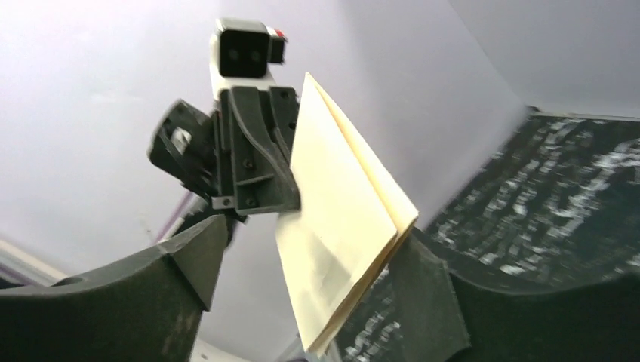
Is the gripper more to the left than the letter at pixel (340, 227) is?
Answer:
Yes.
